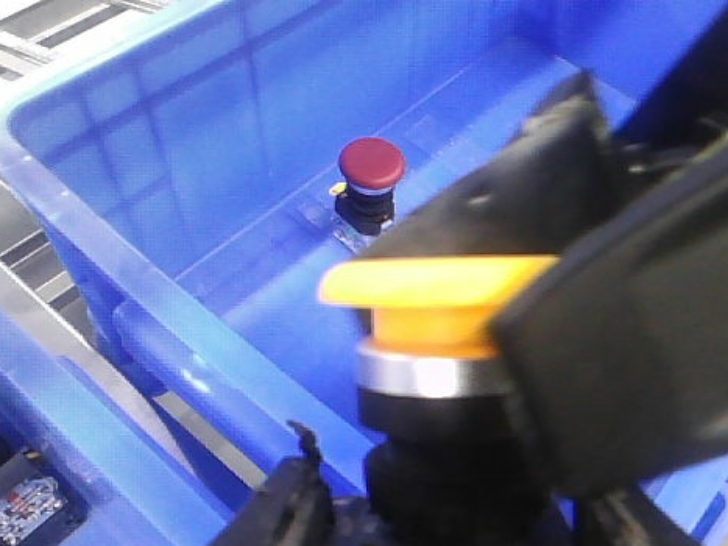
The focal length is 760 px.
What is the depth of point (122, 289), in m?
0.280
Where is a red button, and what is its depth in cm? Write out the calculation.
Pixel: (371, 163)
Edge pixels: (339, 163), (404, 163)
Size in the image = 404 - 339 = 65 px
Physical size ≈ 3.8 cm
Depth = focal length * physical size / size in the image = 760 * 3.8 / 65 = 44.4 cm
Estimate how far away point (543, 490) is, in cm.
11.5
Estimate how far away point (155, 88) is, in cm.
37.2
